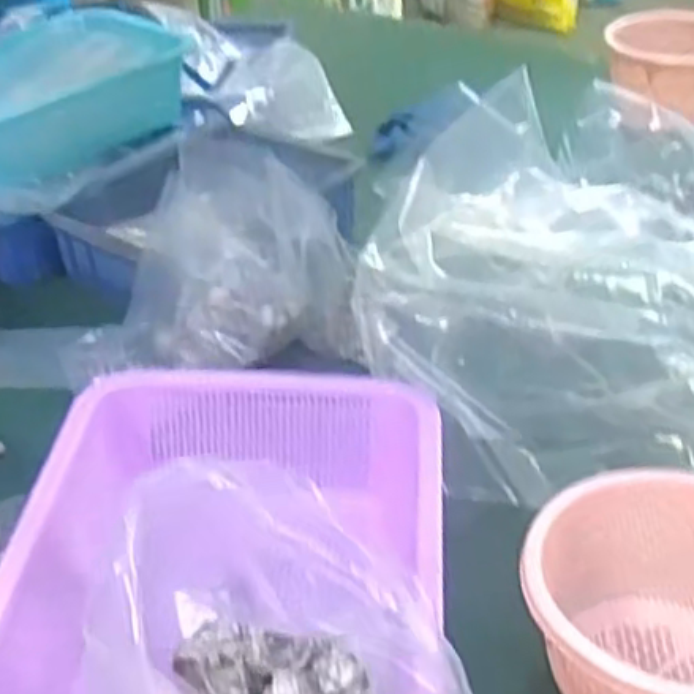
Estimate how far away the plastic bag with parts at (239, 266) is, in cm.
73.4
